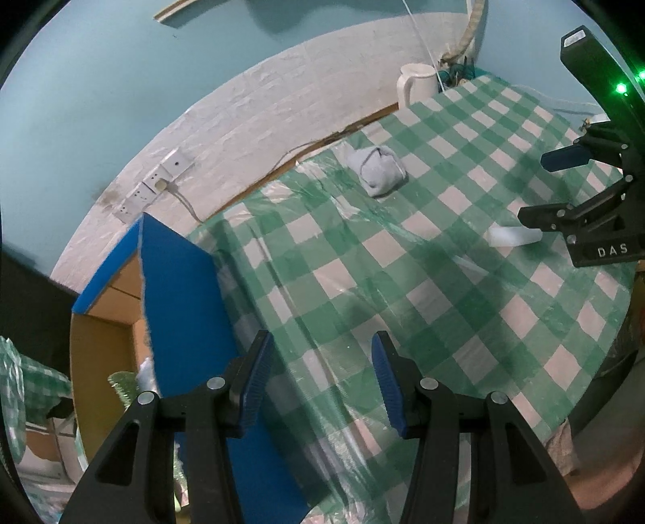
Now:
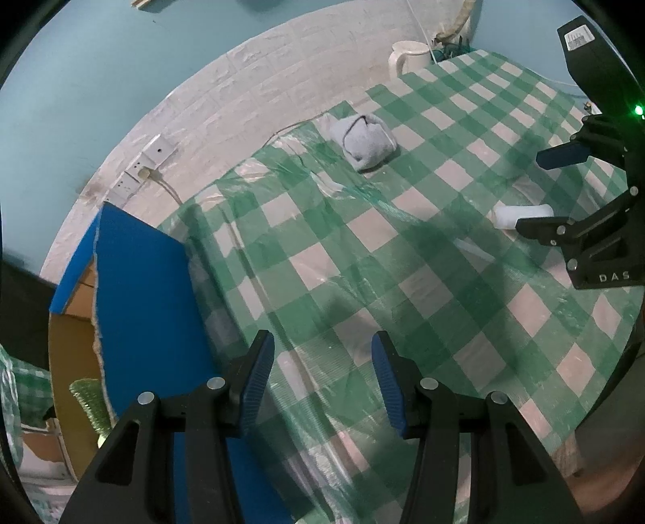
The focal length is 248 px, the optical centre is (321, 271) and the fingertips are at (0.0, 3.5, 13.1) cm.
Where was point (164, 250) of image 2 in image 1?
[195, 259]
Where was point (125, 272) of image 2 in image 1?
[165, 277]
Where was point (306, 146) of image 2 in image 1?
[326, 171]
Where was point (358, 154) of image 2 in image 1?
[373, 182]
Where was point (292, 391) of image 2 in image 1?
[315, 384]
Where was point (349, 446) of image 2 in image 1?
[364, 432]
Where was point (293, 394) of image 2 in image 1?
[316, 386]
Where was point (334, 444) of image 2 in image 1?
[352, 430]
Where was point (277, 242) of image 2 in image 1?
[301, 257]
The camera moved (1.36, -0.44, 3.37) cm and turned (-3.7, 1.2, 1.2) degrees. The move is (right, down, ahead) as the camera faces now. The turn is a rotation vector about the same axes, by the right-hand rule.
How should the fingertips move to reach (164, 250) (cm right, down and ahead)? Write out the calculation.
In image 1: (195, 259)
Lens distortion: too large to triangulate
Estimated depth ≈ 21.1 cm
Right of the camera ≈ -15.6 cm
Down from the camera ≈ -2.2 cm
From the fingertips = (right, down, depth) - fingertips = (-15.6, -2.2, 21.1) - (0.0, 3.5, 13.1) = (-15.6, -5.7, 8.0) cm
Is that point where the fingertips would close? no
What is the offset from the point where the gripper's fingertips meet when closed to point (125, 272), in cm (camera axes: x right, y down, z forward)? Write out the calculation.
In image 1: (165, 277)
Lens distortion: too large to triangulate
Estimated depth ≈ 14.4 cm
Right of the camera ≈ -14.8 cm
Down from the camera ≈ 0.0 cm
From the fingertips = (right, down, depth) - fingertips = (-14.8, 0.0, 14.4) - (0.0, 3.5, 13.1) = (-14.8, -3.5, 1.3) cm
Is that point where the fingertips would close? no
